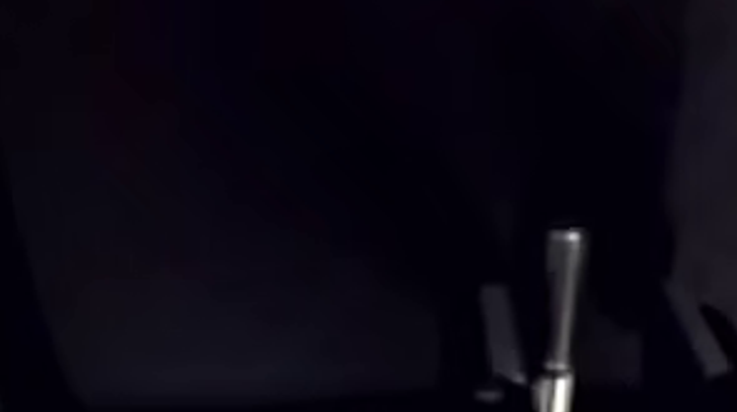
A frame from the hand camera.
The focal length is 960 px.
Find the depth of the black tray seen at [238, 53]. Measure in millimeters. 157mm
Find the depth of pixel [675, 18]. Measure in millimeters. 153mm
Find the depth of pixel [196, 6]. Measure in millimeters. 153mm
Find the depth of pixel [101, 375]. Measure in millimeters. 191mm
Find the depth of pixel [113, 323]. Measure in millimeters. 185mm
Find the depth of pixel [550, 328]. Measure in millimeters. 177mm
